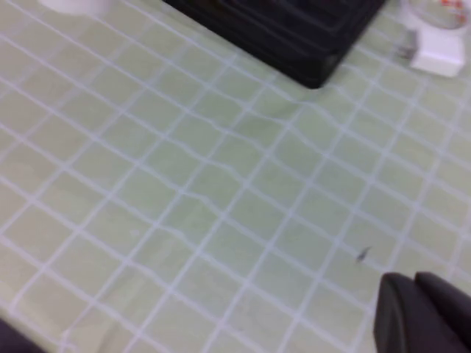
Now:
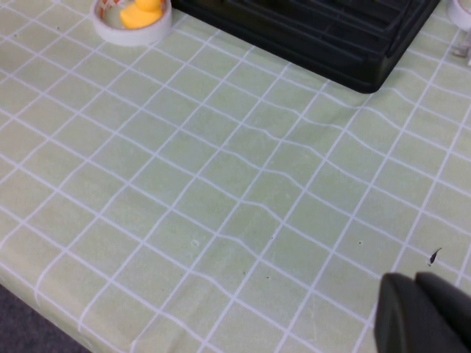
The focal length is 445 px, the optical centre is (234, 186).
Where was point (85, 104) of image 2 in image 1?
[20, 76]
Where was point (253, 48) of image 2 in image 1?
[203, 29]
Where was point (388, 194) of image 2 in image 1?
[325, 192]
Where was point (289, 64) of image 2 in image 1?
[239, 51]
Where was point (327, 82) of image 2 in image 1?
[274, 74]
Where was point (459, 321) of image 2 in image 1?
on the gripper
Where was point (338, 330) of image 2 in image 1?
[267, 323]
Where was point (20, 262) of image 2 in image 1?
out of view
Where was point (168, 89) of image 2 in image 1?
[112, 67]
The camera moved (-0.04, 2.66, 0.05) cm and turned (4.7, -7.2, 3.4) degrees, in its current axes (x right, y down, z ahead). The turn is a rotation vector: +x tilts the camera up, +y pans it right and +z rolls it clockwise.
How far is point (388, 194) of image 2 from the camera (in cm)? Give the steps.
Same point in image 1: (325, 192)
Lens distortion: small
With the camera's turn undone = (325, 192) rotated by (-4.7, 7.2, -3.4) degrees = (387, 222)
Shift in y = 222 - 194 = 28 px
Pixels from centre = 222 - 186 = 36 px
Depth = (focal length × move down - pixels from centre × move ahead) / shift = (445 × 2.66 - 36 × 0.05) / 28 = (1183.7 - 1.8) / 28 = 1181.9 / 28 = 42.2 cm
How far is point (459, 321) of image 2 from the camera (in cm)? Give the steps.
Same point in image 1: it moves with the camera, so can't triangulate
Estimated depth ≈ 9.2 cm
